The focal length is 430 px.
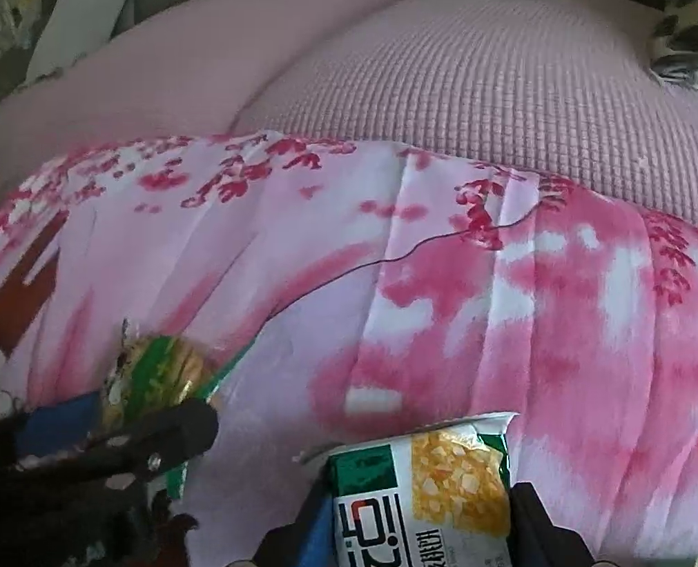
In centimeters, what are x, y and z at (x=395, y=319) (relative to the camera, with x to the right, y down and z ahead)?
(1.8, 1.4, 16.5)

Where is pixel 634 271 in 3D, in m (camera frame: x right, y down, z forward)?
(0.123, -0.011, 0.157)

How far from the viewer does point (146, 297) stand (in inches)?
7.96

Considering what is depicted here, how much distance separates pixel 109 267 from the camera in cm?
22.3

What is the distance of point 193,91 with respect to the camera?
1.328 ft

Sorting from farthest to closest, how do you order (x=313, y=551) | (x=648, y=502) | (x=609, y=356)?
1. (x=609, y=356)
2. (x=648, y=502)
3. (x=313, y=551)

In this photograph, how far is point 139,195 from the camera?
0.860 feet

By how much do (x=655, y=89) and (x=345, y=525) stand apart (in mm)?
344

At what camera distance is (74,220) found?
0.265 meters

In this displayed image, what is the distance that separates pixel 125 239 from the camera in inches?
9.25

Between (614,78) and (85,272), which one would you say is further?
(614,78)

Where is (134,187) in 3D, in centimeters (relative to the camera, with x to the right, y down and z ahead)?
(-15.2, -7.5, 27.2)

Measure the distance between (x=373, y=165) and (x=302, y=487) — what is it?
0.167 m

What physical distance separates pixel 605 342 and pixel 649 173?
13.2cm

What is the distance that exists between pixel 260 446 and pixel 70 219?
0.797 ft

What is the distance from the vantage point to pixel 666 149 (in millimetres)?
206

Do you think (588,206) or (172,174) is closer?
(588,206)

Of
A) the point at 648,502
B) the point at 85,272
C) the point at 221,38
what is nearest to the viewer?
the point at 648,502

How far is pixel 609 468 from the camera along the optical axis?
11.4 centimetres

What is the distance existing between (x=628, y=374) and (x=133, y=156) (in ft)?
1.180

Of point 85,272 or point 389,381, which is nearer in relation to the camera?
point 389,381

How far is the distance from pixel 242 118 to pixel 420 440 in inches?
13.23

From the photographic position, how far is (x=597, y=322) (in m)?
0.147
